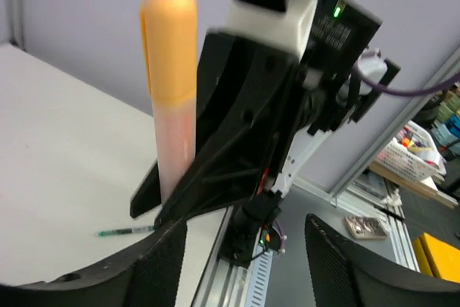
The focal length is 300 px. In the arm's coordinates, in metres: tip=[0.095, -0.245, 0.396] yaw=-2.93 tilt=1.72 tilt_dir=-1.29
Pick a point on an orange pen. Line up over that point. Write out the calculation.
Orange pen: at (169, 20)
Spot straight below the gripper: below the image
Offset right in the image ≈ -0.059 m
Offset up in the image ≈ 0.021 m
Image right, in the arm's axes = (cos(yaw), sin(yaw)) = (cos(-2.93), sin(-2.93)) = (-0.978, -0.210)
Image up, in the arm's axes = (-sin(yaw), cos(yaw)) = (0.210, -0.978)
Move = offset right × image right + offset up × image up = -0.059 × (-0.978, -0.210) + 0.021 × (0.210, -0.978) = (0.062, -0.008) m
New position = tip + move = (0.095, -0.245) + (0.062, -0.008) = (0.157, -0.253) m
Distance to move = √(0.062² + (-0.008)²) = 0.063 m
Lined up before the move (within 0.02 m)? 0.063 ≥ 0.02, so no
